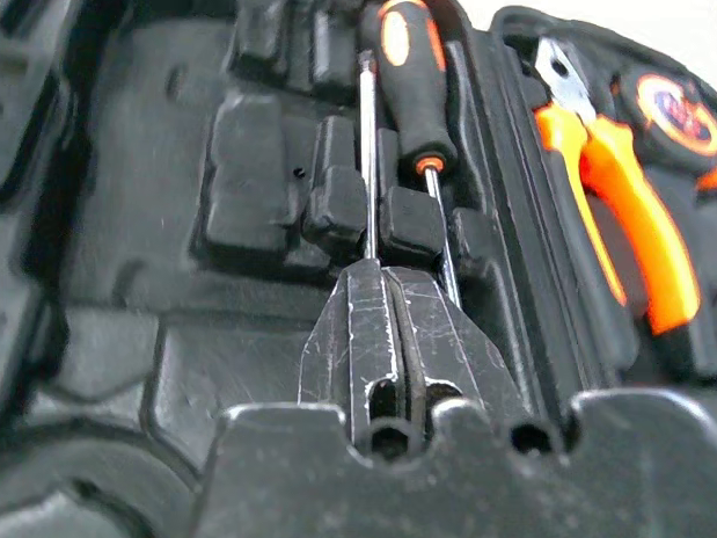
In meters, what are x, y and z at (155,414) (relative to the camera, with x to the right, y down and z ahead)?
(-0.039, 0.028, 0.088)

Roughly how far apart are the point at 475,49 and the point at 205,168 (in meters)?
0.105

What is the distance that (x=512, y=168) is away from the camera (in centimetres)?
14.1

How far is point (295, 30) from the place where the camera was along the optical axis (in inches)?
6.25

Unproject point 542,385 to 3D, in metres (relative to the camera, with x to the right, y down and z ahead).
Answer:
(0.044, 0.028, 0.109)

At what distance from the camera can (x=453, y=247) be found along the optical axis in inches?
4.96

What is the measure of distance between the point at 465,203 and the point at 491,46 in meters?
0.070

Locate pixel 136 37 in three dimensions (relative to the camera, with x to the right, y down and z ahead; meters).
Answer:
(-0.067, -0.070, 0.137)

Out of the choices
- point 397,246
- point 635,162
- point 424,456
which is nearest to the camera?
point 424,456

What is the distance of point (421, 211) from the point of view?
123mm

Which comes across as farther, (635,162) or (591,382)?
(635,162)

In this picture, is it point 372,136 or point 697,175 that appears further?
point 697,175

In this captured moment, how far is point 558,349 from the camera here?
11.2 centimetres

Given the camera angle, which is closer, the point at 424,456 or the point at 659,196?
the point at 424,456

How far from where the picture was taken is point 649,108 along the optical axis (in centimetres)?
18.5

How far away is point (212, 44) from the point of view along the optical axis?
0.147 m

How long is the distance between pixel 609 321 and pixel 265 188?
0.099 m

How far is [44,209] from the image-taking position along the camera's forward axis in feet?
0.315

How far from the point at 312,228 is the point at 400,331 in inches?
1.93

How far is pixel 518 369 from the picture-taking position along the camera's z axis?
11.1 cm

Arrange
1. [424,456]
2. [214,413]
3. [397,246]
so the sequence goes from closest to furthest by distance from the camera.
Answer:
[424,456] < [214,413] < [397,246]

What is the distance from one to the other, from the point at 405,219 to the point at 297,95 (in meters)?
0.063

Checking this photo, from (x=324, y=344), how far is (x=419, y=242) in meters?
0.051
